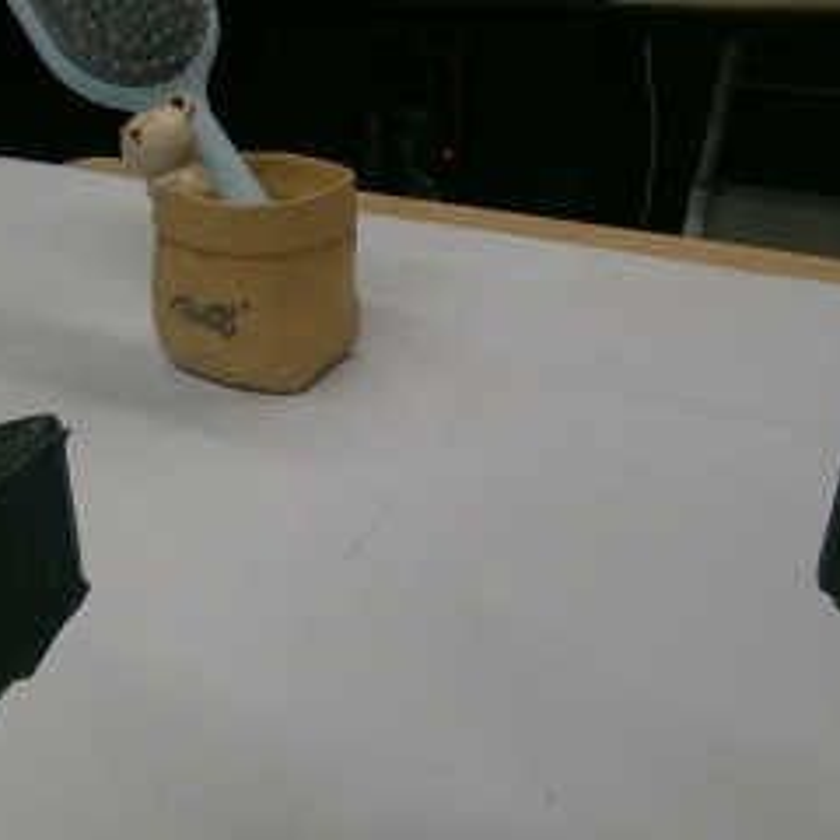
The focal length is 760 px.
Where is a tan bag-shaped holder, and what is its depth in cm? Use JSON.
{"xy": [253, 260], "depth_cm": 27.1}
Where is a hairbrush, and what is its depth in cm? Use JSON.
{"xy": [124, 47], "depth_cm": 28.0}
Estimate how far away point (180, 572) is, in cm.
21.9
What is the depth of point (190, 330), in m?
0.296
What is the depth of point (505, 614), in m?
0.202
